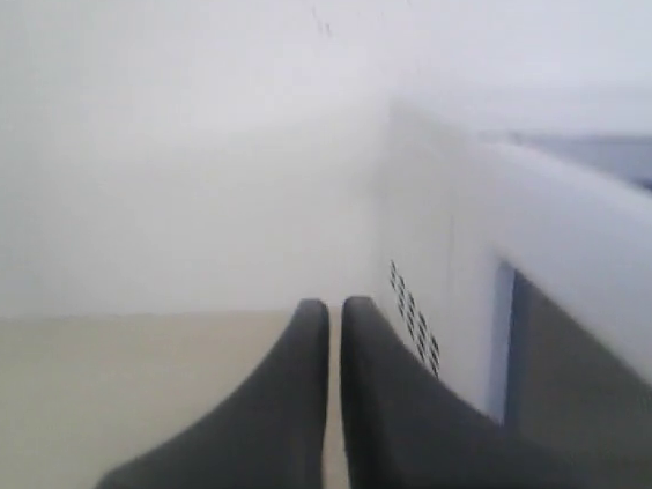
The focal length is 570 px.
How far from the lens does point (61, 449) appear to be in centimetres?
39.7

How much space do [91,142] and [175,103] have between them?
0.080 meters

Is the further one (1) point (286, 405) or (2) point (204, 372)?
(2) point (204, 372)

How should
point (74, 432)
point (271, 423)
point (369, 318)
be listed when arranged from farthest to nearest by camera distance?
point (74, 432), point (369, 318), point (271, 423)

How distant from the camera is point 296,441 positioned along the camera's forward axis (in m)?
0.067

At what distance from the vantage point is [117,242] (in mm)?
519

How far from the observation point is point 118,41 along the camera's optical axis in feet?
1.505

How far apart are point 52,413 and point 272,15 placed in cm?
34.6

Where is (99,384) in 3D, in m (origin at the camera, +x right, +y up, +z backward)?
(-0.177, -0.109, -0.461)

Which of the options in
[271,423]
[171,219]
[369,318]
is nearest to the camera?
[271,423]

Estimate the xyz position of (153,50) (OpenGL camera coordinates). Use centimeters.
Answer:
(-14.1, 15.9, -46.2)

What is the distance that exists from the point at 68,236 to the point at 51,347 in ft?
0.318

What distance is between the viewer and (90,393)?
0.451m

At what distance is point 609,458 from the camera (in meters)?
0.255

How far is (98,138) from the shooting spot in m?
0.486

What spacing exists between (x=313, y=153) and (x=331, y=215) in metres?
0.060

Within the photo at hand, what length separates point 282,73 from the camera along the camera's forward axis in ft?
1.542

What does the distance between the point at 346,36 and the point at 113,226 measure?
0.263m

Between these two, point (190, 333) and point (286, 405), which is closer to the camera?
point (286, 405)

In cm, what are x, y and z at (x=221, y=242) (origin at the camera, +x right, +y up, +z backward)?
(-9.6, 0.2, -52.3)

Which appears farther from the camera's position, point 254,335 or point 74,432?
point 254,335

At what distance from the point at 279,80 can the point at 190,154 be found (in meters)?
0.101

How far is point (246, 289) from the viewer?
0.541 m
